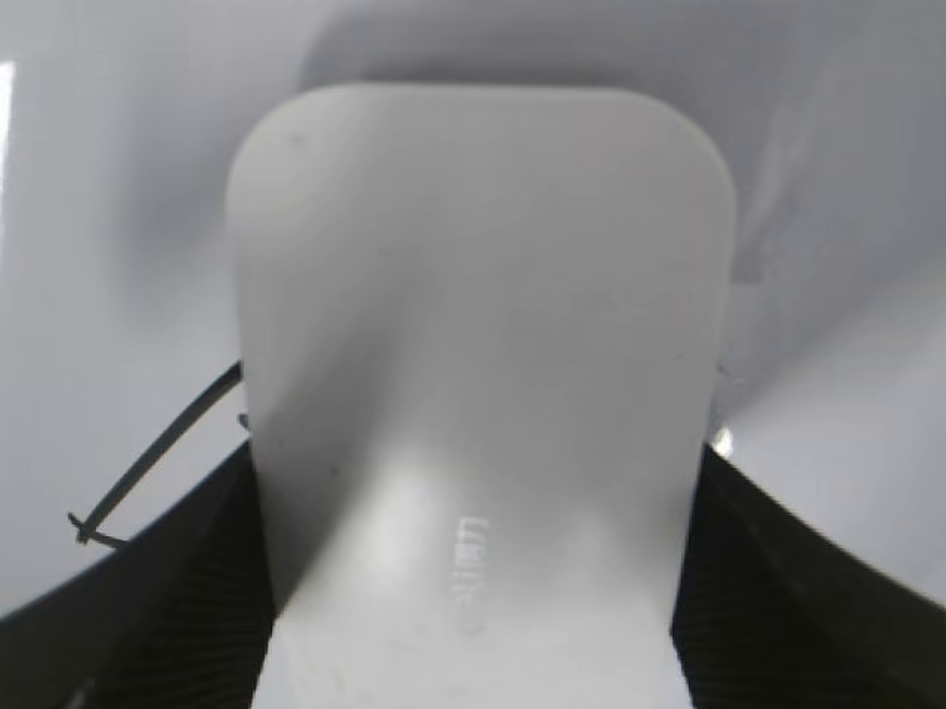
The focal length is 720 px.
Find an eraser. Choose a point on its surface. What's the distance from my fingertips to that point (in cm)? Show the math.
Where the fingertips would meet: at (469, 479), depth ≈ 12.1 cm
Eraser: at (479, 341), depth ≈ 8.9 cm
Ahead = object depth − fingertip depth = 8.9 − 12.1 = -3.2 cm
Right of the fingertips ≈ 0.2 cm
Down from the fingertips ≈ -2.4 cm
Distance = √(ahead² + right² + down²) = √((-3.2)² + 0.2² + (-2.4)²) = 4.0 cm
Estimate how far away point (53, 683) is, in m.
0.06
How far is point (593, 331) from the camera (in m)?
0.09
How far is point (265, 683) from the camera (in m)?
0.20
